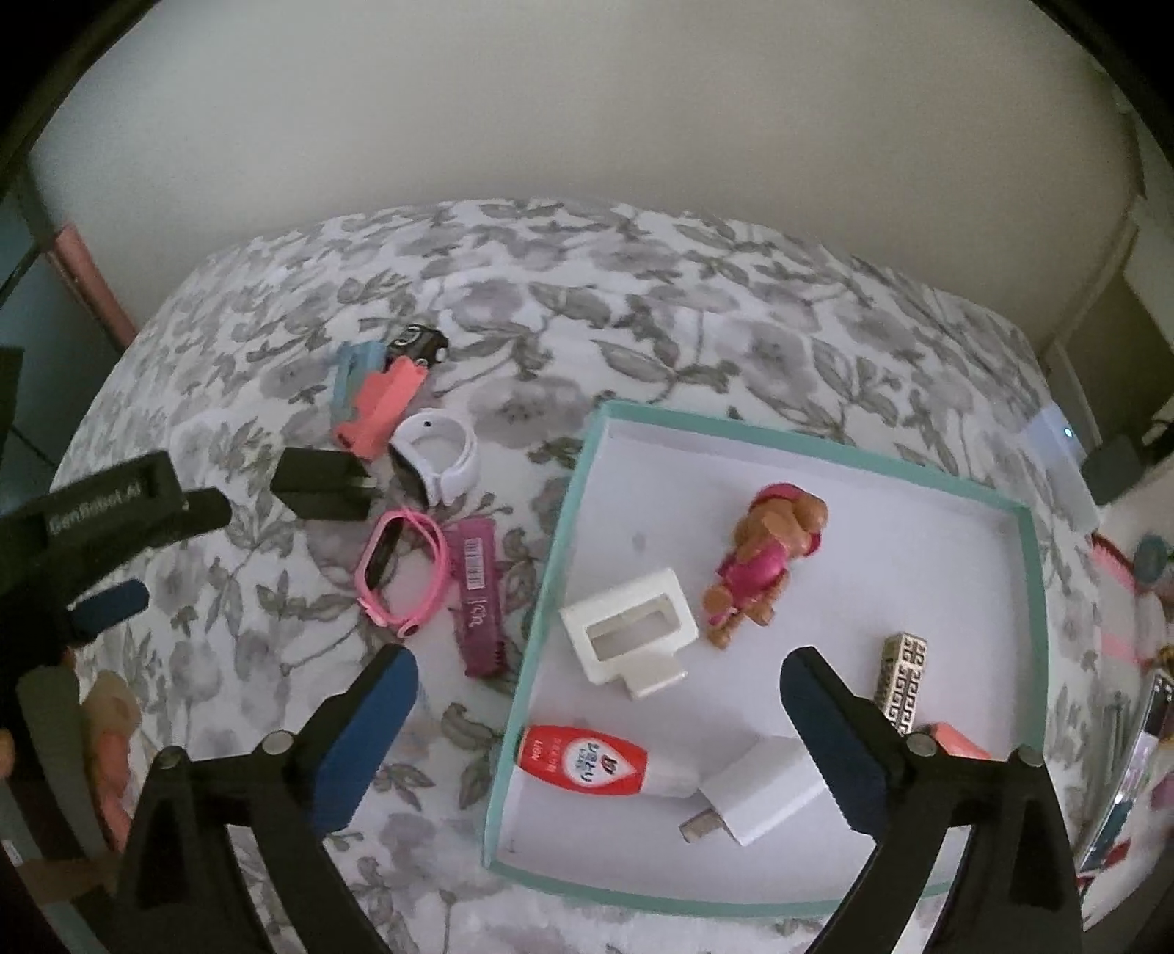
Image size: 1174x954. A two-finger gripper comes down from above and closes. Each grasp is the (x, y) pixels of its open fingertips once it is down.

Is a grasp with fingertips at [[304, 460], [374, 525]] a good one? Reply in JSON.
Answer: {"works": true}

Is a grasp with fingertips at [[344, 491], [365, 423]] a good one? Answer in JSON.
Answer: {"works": false, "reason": "finger_hits_object"}

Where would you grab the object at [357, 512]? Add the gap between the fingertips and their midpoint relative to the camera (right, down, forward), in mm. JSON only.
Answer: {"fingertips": [[280, 507], [392, 463]], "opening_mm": 84, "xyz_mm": [-158, -19, 240]}

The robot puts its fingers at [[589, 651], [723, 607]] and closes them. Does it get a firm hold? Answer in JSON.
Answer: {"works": false, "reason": "finger_hits_object"}

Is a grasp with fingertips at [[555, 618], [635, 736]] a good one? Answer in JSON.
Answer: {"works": false, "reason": "blocked"}

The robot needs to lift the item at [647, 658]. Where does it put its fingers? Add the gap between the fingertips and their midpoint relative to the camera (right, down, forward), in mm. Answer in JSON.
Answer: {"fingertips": [[621, 580], [641, 715]], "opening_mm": 63, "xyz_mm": [16, 58, 197]}

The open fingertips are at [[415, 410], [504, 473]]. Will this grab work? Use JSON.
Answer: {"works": false, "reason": "blocked"}

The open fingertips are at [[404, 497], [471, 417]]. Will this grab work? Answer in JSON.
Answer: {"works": true}

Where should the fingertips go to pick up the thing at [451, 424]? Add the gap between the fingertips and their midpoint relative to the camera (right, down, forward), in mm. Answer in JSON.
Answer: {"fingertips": [[385, 492], [490, 424]], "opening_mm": 72, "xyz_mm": [-90, -34, 246]}

